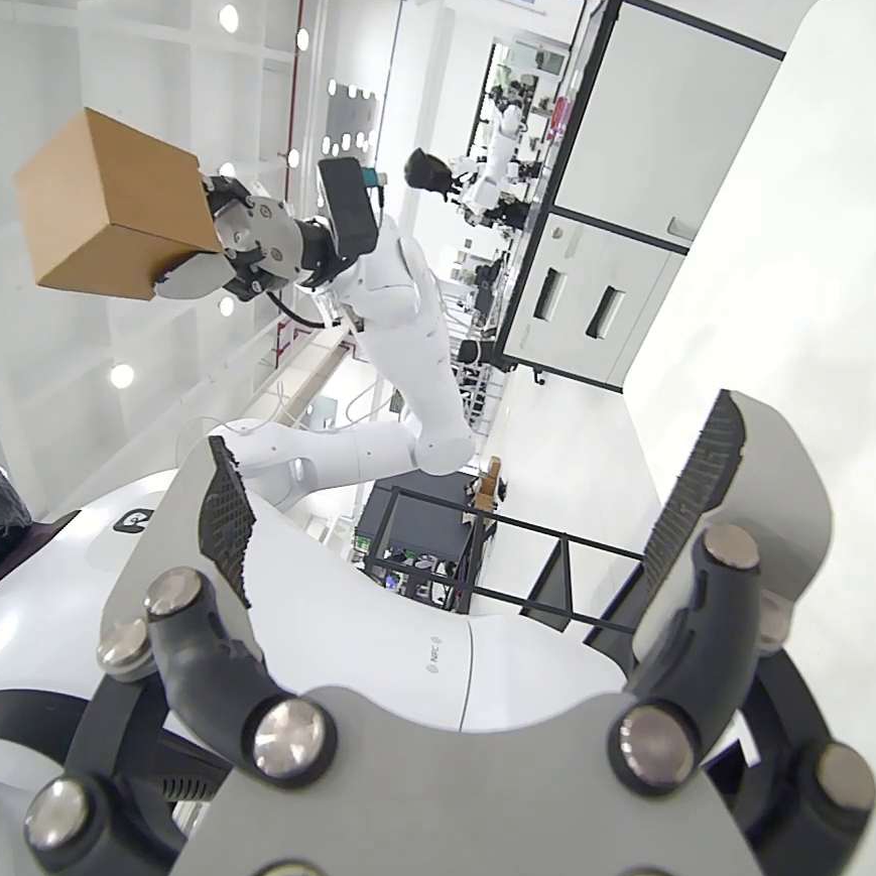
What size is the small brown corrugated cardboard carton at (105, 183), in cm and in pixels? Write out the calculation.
Actual size ≈ 11.8 cm
Endpoints: (85, 109), (138, 299)
Size in pixels = √((138 − 85)² + (299 − 109)²) = 197 px
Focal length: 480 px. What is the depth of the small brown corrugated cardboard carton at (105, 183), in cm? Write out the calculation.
Depth = focal length × actual size / size in pixels = 480 × 11.8 / 197 = 28.8 cm
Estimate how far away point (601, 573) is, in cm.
276.0
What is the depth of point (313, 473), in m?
0.674
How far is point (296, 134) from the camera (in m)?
6.188
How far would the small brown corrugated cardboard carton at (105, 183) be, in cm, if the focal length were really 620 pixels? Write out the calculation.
Depth = focal length × actual size / size in pixels = 620 × 11.8 / 197 = 37.1 cm
